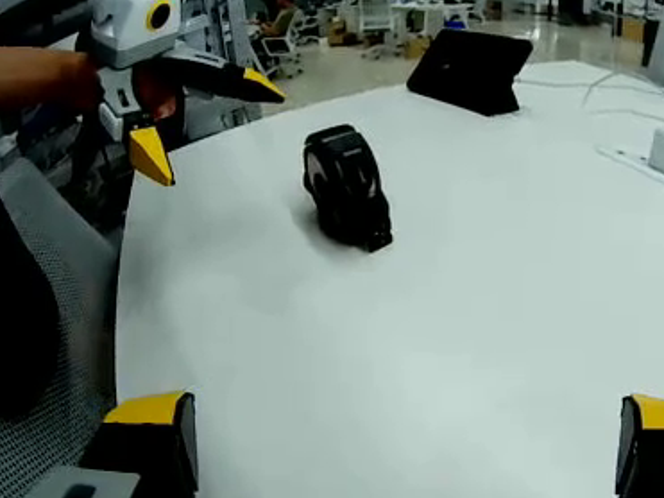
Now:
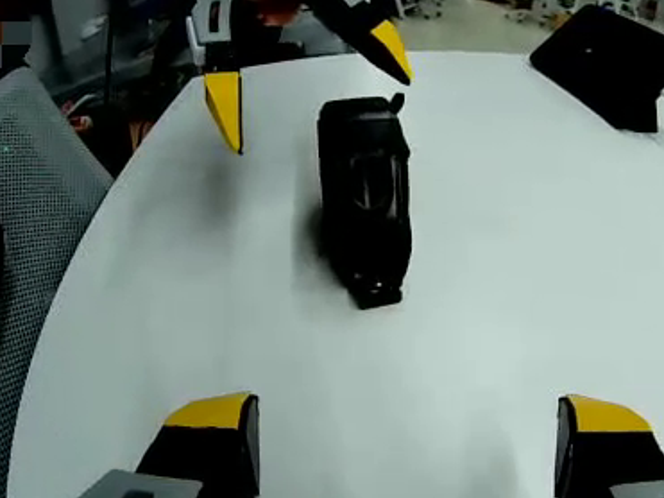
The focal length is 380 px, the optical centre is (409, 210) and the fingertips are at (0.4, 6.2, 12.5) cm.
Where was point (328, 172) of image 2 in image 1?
[322, 178]
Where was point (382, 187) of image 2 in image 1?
[367, 172]
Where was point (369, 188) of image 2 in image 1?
[357, 175]
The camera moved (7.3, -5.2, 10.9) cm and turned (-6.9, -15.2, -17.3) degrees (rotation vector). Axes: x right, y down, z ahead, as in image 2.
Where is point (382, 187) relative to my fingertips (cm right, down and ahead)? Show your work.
Match in image 1: (367, 172)
Lens distortion: small
Without the rotation = (367, 172) rotated by (6.9, 15.2, 17.3) degrees = (488, 129)
Shift in x = 488 - 382 = 106 px
Pixels from centre = 488 - 409 = 79 px
Depth = (focal length * move right - pixels from centre * move ahead) / shift = (380 * 7.3 - 79 * 10.9) / 106 = (2774 - 861.1) / 106 = 1912.9 / 106 = 18.0 cm
Right of the camera = (x - centre x) * depth / focal length = (382 - 409) * 18.0 / 380 = -1.3 cm
Down from the camera = (y - centre y) * depth / focal length = (187 - 210) * 18.0 / 380 = -1.1 cm
From the fingertips = (right, down, depth) - fingertips = (-1.3, -1.1, 18.0) - (0.4, 6.2, 12.5) = (-1.7, -7.3, 5.5) cm
Is that point where the fingertips would close? no
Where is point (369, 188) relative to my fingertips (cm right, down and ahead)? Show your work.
Match in image 1: (357, 175)
Lens distortion: small
Without the rotation = (357, 175) rotated by (6.9, 15.2, 17.3) degrees = (477, 129)
Shift in x = 477 - 369 = 108 px
Pixels from centre = 477 - 409 = 68 px
Depth = (focal length * move right - pixels from centre * move ahead) / shift = (380 * 7.3 - 68 * 10.9) / 108 = (2774 - 741.2) / 108 = 2032.8 / 108 = 18.8 cm
Right of the camera = (x - centre x) * depth / focal length = (369 - 409) * 18.8 / 380 = -2.0 cm
Down from the camera = (y - centre y) * depth / focal length = (188 - 210) * 18.8 / 380 = -1.1 cm
From the fingertips = (right, down, depth) - fingertips = (-2.0, -1.1, 18.8) - (0.4, 6.2, 12.5) = (-2.4, -7.3, 6.3) cm
Is that point where the fingertips would close? no
